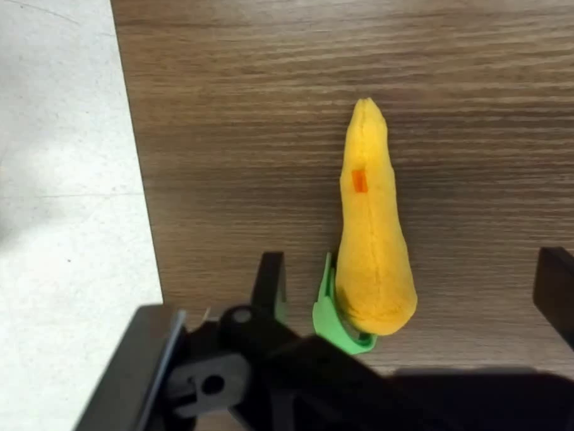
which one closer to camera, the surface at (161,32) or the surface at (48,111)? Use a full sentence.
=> Between the surface at (161,32) and the surface at (48,111), the one more in the foreground is the surface at (161,32).
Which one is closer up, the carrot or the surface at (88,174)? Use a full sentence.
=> Between the carrot and the surface at (88,174), the lens is nearest to the carrot.
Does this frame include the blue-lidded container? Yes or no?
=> No.
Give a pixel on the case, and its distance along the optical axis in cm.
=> I'd need a view that shows the case, and this one doesn't.
